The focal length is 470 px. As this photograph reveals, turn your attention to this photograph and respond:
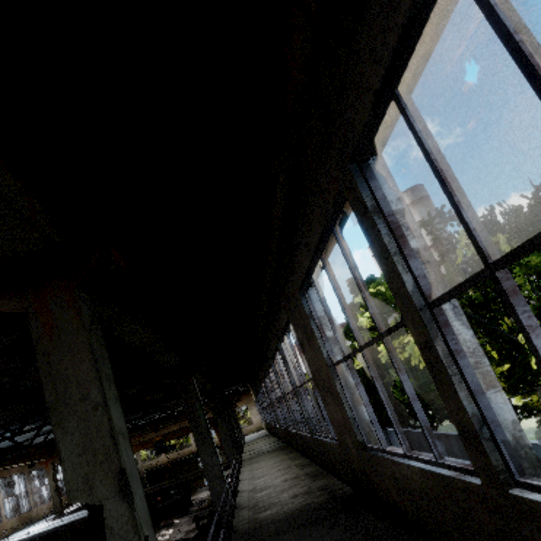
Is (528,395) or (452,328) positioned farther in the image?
(528,395)

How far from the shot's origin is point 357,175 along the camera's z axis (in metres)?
4.02

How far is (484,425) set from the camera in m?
3.46

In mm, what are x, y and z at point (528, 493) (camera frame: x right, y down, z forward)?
(1615, 1425, 3167)

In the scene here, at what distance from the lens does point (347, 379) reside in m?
7.54

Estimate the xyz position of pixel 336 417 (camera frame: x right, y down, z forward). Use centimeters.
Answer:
(112, 263, 844)

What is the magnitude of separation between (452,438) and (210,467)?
28.9 feet

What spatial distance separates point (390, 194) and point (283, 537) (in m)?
6.14

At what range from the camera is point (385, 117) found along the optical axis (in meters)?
3.39

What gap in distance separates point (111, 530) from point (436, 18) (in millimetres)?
3951

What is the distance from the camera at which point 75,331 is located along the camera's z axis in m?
3.80

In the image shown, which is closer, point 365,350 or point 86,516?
point 365,350

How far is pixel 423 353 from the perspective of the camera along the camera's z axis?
3870mm

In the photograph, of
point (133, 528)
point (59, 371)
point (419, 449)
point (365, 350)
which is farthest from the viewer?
point (419, 449)

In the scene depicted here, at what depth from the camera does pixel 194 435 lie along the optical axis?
39.4ft

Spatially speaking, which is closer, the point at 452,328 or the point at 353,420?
the point at 452,328

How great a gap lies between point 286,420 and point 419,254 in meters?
18.0

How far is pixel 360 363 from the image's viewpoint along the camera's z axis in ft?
92.3

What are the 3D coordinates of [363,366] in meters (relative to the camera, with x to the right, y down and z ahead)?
(5.01, 5.38, 26.56)

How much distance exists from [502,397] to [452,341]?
1.65ft

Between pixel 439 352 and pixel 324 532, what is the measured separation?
4.85 metres

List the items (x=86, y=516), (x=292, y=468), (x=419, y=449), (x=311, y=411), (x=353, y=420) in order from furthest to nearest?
(x=86, y=516) → (x=419, y=449) → (x=292, y=468) → (x=311, y=411) → (x=353, y=420)

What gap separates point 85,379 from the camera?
3.68 meters
